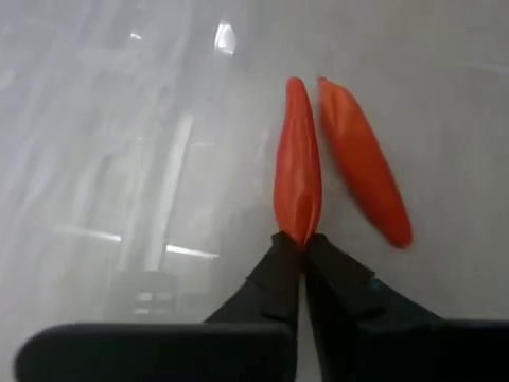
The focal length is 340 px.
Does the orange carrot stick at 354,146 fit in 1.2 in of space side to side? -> yep
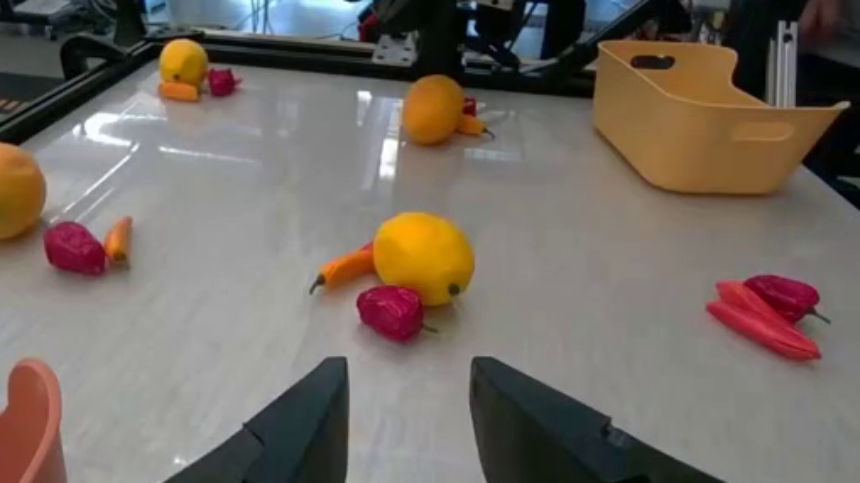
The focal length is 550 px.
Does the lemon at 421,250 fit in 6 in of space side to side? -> yep
